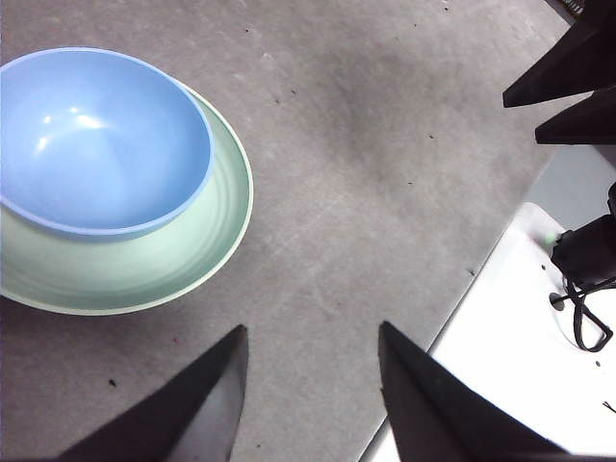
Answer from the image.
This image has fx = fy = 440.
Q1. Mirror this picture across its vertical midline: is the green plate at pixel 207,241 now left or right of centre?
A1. right

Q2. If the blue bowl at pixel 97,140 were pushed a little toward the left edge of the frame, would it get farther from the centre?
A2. yes

